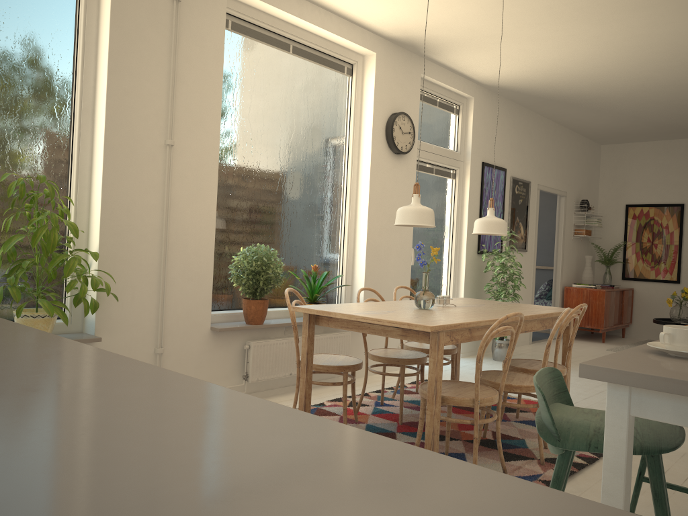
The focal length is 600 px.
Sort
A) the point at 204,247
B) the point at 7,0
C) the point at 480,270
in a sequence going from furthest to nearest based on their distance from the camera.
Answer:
the point at 480,270 → the point at 204,247 → the point at 7,0

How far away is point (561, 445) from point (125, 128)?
2.86 metres

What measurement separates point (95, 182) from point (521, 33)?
3.49 metres

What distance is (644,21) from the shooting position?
446 cm

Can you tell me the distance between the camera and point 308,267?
478 centimetres

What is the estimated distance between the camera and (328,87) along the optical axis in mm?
4863

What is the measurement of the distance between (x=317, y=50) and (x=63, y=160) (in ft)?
7.41

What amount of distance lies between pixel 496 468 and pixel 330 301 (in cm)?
228

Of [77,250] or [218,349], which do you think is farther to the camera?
[218,349]

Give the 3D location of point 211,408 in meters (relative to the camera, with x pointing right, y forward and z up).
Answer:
(-0.11, 0.50, -0.13)

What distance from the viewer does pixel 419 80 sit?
217 inches

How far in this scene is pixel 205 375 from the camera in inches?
152

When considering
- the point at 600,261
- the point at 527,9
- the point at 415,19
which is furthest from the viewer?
the point at 600,261

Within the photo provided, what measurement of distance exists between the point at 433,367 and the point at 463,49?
352cm

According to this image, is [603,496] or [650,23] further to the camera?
[650,23]

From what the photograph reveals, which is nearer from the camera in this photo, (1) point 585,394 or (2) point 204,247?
(2) point 204,247

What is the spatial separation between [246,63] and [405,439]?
9.03 ft

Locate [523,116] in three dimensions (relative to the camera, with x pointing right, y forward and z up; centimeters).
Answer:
(216, 716, 165)

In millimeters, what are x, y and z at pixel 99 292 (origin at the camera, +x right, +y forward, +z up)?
(-1360, 3309, -216)

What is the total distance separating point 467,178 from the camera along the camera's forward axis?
6.29 meters

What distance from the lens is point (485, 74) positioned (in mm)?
5949

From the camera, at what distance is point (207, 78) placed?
378 cm

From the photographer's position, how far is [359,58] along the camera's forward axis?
5.09 m
